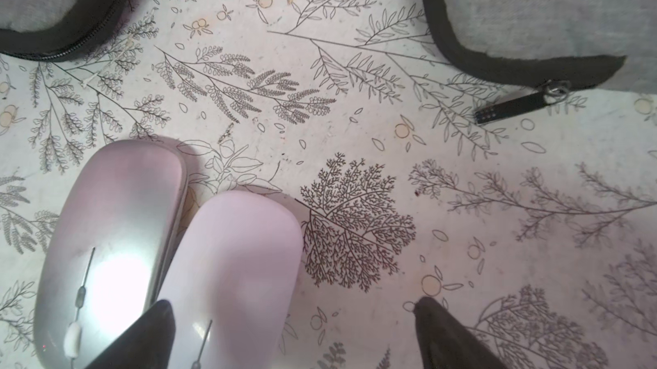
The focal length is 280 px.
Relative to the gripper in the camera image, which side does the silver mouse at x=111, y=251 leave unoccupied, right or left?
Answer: right
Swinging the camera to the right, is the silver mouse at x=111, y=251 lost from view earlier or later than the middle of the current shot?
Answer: earlier
